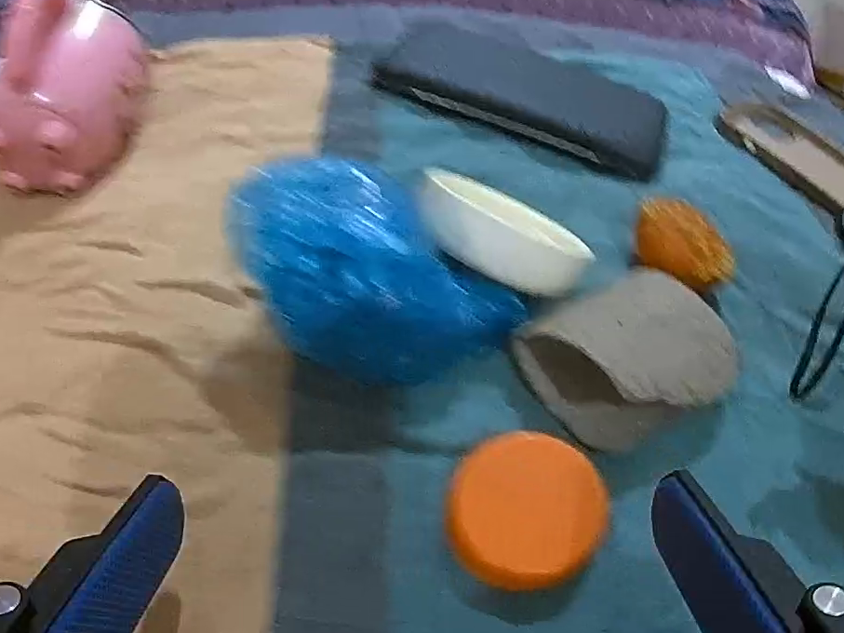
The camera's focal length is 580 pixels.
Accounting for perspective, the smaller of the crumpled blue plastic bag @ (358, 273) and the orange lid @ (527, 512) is the orange lid.
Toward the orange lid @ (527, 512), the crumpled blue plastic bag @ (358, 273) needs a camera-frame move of 4.0 cm right, 5.6 cm down and 2.2 cm back.
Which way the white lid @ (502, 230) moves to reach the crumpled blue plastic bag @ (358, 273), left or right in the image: left.
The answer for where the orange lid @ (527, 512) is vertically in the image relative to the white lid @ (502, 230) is down.
